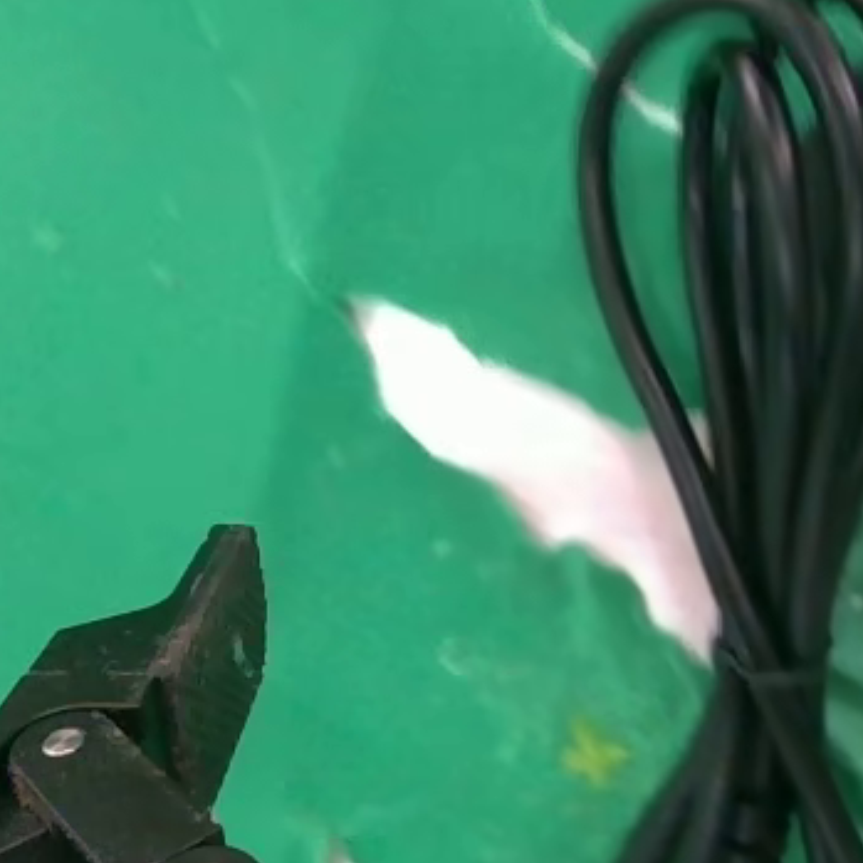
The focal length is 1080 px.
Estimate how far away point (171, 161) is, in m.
0.224
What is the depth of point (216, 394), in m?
0.230
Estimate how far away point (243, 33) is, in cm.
21.3
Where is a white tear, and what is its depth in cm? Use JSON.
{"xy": [545, 448], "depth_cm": 20.5}
